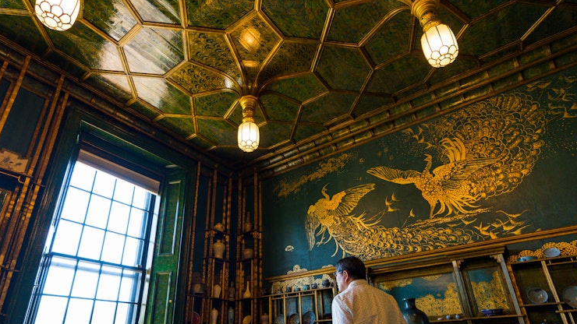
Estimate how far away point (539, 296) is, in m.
3.779
